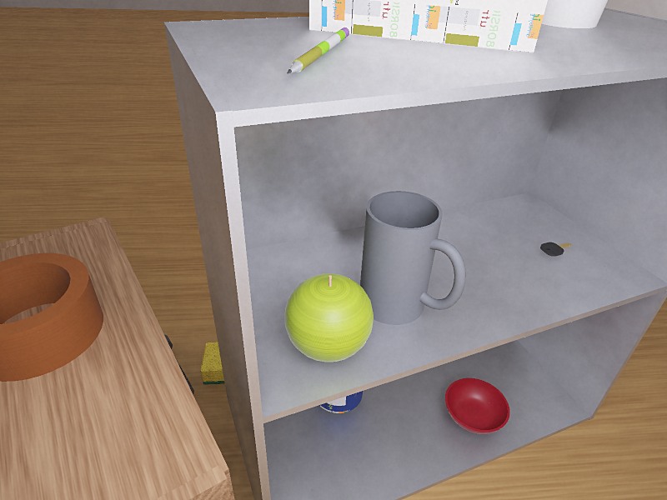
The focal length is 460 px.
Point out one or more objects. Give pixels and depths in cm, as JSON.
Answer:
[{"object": "pen", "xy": [318, 51], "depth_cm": 29.7}, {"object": "bowl", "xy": [477, 406], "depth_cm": 66.1}, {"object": "key", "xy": [554, 248], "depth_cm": 55.9}, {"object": "mug", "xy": [404, 257], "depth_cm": 40.2}]

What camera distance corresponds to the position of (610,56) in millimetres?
336

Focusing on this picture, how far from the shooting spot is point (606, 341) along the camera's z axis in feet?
1.993

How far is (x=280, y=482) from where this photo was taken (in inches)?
22.36

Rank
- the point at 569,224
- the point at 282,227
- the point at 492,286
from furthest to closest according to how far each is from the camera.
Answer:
the point at 569,224 > the point at 282,227 > the point at 492,286

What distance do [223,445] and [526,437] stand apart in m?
0.408

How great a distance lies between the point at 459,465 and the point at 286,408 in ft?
1.096

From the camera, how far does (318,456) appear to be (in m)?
0.597

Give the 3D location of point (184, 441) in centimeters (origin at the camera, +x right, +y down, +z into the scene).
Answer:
(-10.5, 13.5, 32.5)

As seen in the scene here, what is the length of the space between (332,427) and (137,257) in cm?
55.0

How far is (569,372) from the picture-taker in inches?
26.78

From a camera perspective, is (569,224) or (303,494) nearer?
(303,494)

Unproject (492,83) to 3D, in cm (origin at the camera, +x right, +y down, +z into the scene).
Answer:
(9.3, -9.7, 27.0)

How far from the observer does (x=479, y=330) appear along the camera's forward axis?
17.65 inches

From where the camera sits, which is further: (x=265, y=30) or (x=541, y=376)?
(x=541, y=376)

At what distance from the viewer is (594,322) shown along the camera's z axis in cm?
62.0

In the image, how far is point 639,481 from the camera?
0.592 metres

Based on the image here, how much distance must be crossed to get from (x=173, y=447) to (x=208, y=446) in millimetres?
23
